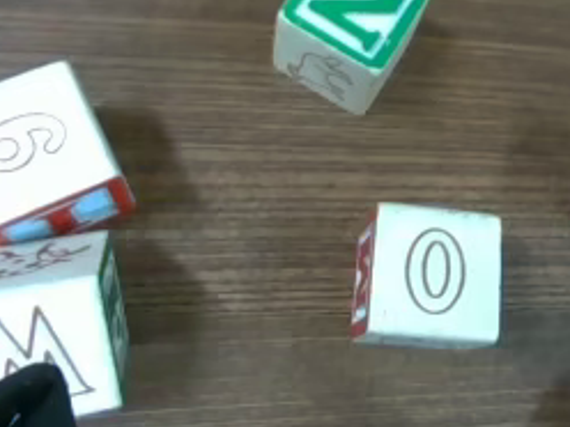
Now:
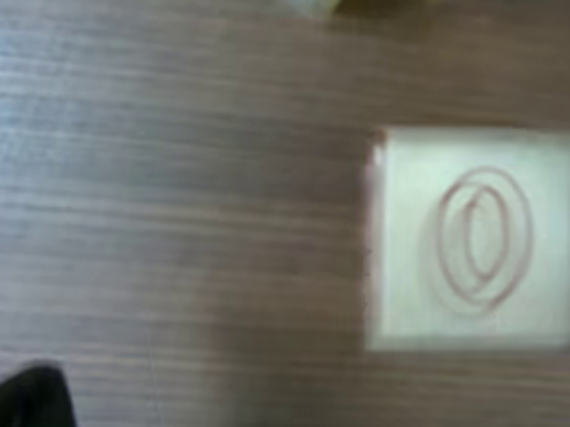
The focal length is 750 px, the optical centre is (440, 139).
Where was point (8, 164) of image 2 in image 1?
out of view
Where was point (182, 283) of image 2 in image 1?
out of view
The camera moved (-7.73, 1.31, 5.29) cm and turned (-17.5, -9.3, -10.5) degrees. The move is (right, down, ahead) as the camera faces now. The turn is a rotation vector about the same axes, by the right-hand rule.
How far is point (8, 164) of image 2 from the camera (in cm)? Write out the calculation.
Match in image 1: out of view, so can't triangulate
Depth ≈ 13.4 cm
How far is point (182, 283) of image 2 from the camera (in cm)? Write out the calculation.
Match in image 1: out of view, so can't triangulate
Depth ≈ 13.8 cm
